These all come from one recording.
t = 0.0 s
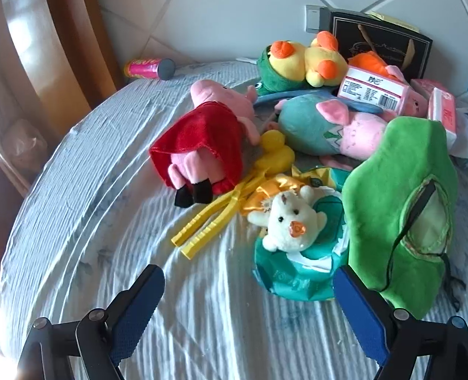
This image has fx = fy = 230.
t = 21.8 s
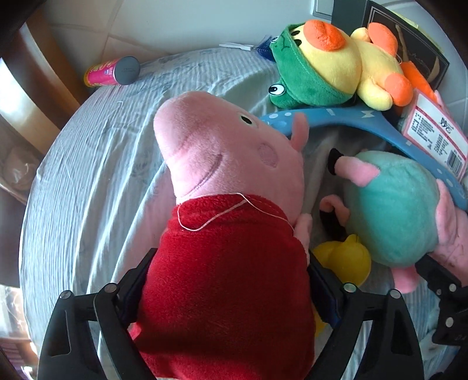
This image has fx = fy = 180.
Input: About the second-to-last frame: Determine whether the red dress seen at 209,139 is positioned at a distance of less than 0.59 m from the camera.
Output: yes
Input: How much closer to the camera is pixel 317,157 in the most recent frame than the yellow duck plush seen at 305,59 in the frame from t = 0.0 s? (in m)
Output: 0.200 m
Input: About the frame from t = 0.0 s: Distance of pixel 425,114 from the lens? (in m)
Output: 0.302 m
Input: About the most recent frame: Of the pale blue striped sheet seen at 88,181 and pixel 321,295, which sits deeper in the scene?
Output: the pale blue striped sheet seen at 88,181
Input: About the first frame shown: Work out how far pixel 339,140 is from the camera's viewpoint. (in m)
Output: 0.265 m
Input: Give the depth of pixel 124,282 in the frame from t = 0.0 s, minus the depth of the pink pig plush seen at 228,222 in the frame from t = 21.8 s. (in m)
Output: 0.162 m
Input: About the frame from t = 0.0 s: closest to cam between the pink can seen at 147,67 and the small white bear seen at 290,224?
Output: the small white bear
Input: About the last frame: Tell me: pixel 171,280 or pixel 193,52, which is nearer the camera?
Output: pixel 171,280
